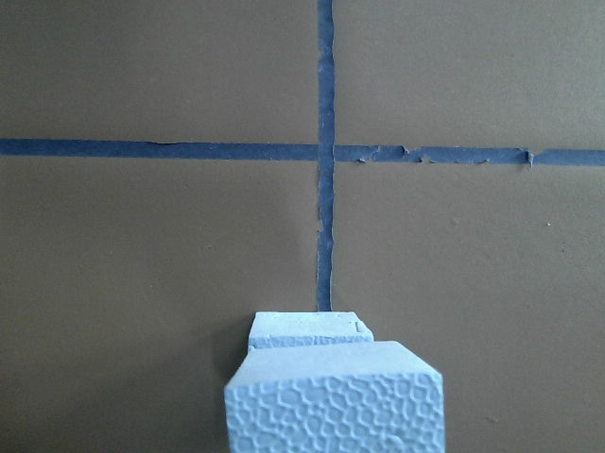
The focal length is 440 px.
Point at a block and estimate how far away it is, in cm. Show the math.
Location: (343, 396)
Opposite edges: (225, 397), (442, 397)
Size in the image = 442 − 225 = 217 px
True size ≈ 6.5 cm
Distance = focal length × true size / size in the image = 440 × 6.5 / 217 = 13.2 cm
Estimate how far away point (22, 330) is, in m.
0.26
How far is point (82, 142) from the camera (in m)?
0.26
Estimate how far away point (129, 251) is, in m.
0.26
